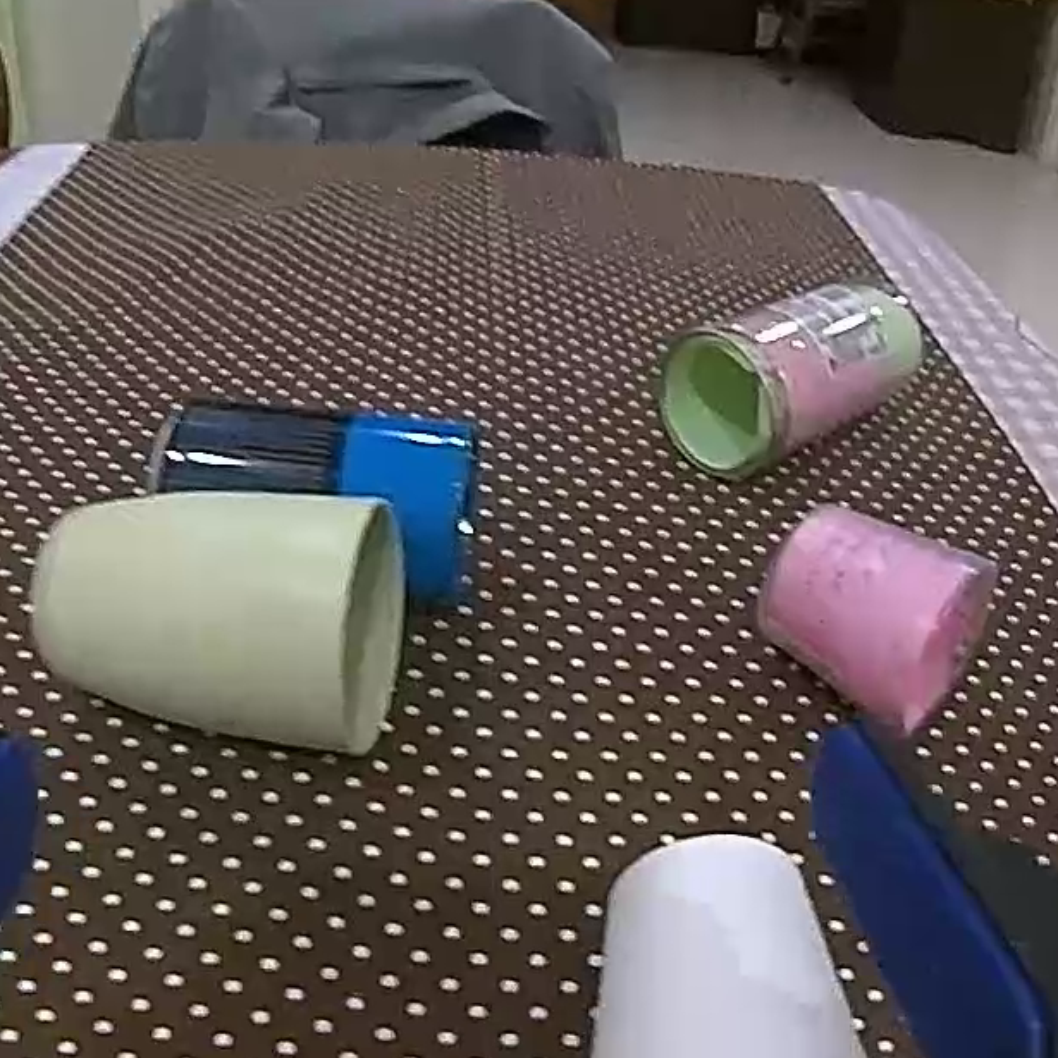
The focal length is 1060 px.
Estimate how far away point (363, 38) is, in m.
1.028
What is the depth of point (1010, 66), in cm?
347.5
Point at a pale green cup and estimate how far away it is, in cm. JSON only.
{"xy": [231, 615], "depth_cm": 29.0}
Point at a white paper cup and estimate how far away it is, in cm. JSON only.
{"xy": [730, 1045], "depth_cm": 18.3}
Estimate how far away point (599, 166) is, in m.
0.817
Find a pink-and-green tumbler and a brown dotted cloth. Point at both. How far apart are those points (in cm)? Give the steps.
Pink-and-green tumbler: pixel (790, 379), depth ~ 43.4 cm
Brown dotted cloth: pixel (239, 1019), depth ~ 24.6 cm
Difference across the image ~ 27.2 cm
Depth difference = 43.4 - 24.6 = 18.8 cm
Distance = sqrt(difference across the image**2 + depth difference**2) = sqrt(27.2**2 + 18.8**2) = 33.1 cm
